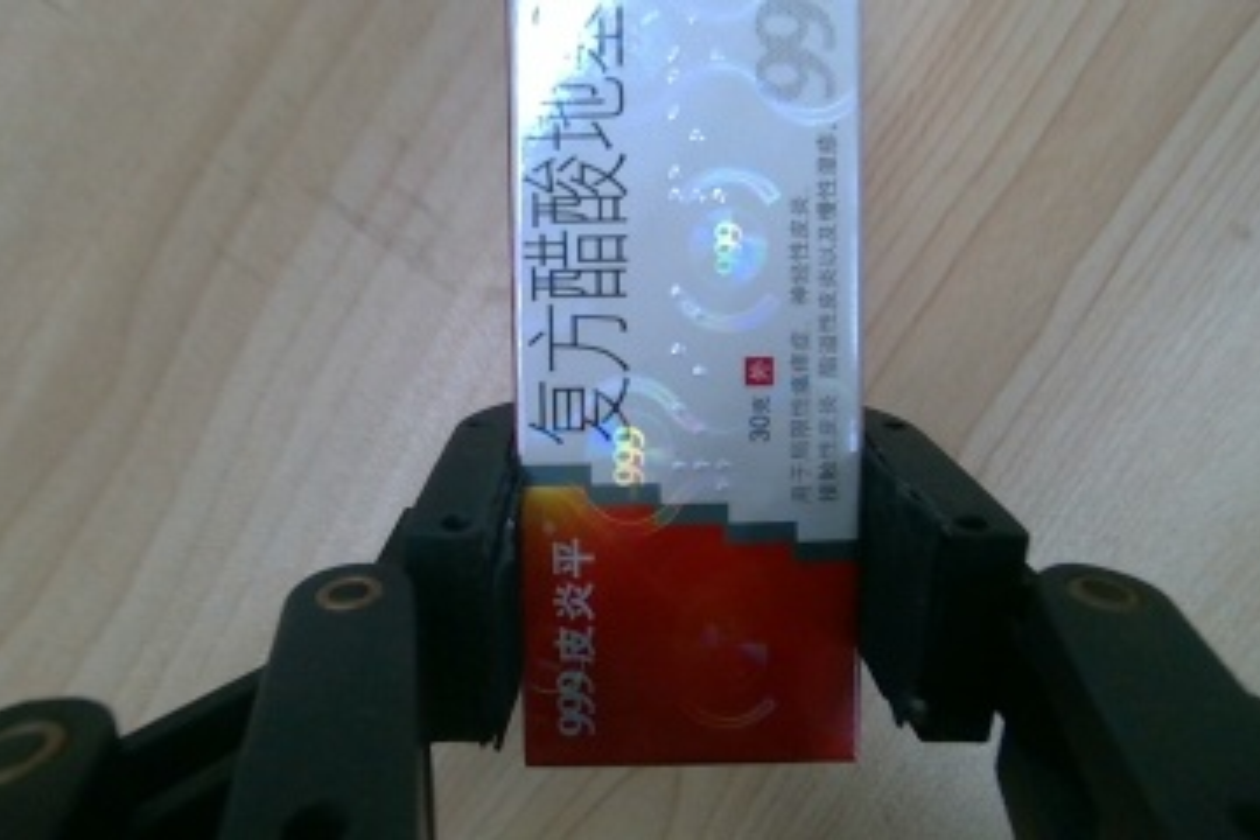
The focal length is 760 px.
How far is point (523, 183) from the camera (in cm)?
9.0
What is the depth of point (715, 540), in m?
0.090
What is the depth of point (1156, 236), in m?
0.126
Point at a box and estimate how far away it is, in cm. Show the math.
Pixel: (687, 99)
Endpoints: (521, 382), (860, 379)
Size in the image = √((860 − 521)² + (382 − 379)²) = 339 px
True size ≈ 4.0 cm
Depth = focal length × true size ÷ size in the image = 760 × 4.0 ÷ 339 = 9.0 cm
